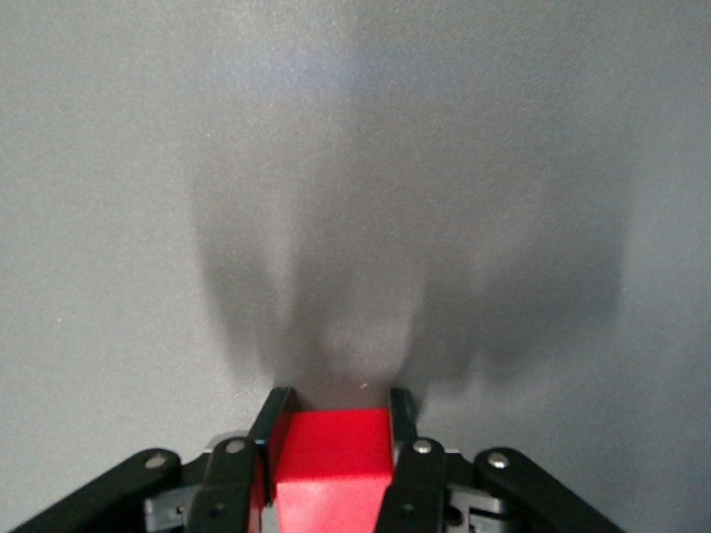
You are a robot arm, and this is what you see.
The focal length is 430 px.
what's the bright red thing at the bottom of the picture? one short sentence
it's a red block with a flat top.
What's the depth to pixel (556, 363), in cm? Tell me briefly.
Its depth is about 14.6 cm.
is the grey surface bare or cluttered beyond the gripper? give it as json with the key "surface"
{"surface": "bare"}
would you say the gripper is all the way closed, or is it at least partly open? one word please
open
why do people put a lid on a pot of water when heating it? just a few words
so it boils faster
Give me the depth of the red cube at pixel (332, 464). Use cm. Tell me briefly.
About 12.2 cm.
